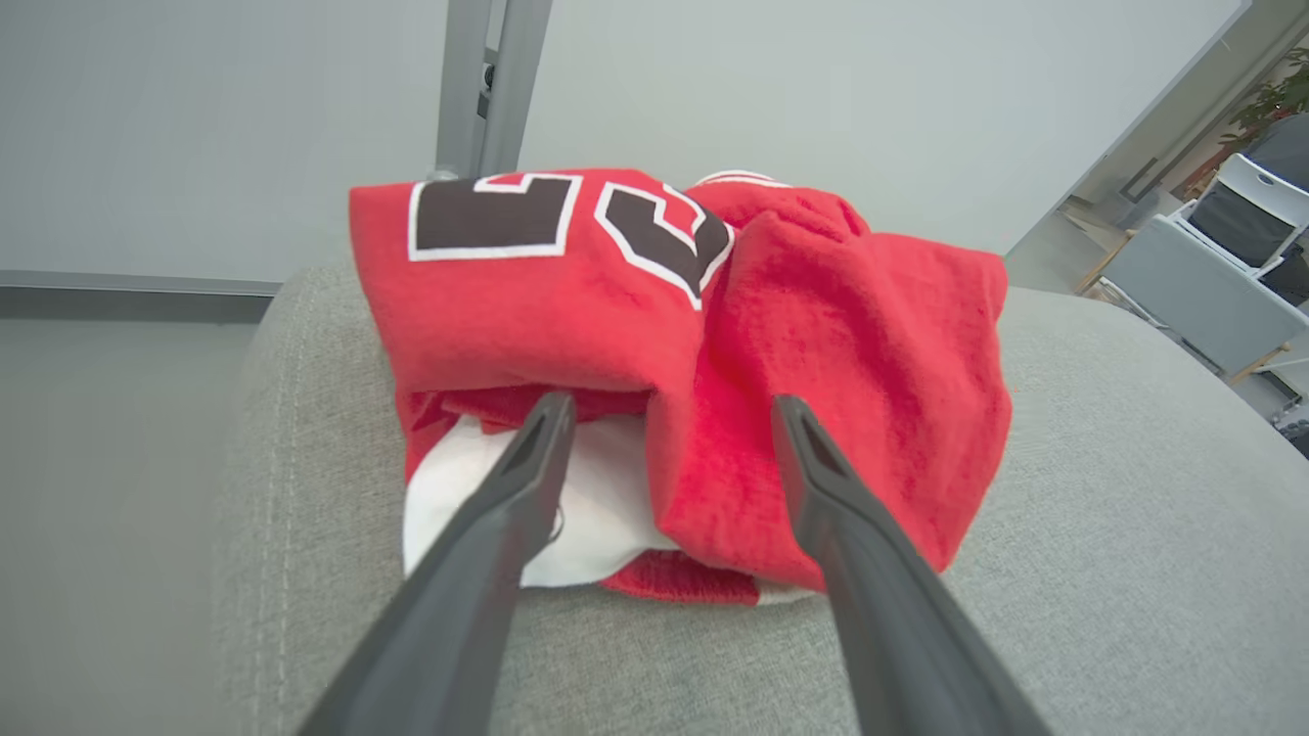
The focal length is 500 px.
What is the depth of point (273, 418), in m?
0.199
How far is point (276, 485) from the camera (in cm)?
17.8
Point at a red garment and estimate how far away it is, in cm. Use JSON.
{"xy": [683, 318], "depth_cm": 12.9}
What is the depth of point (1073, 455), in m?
0.298
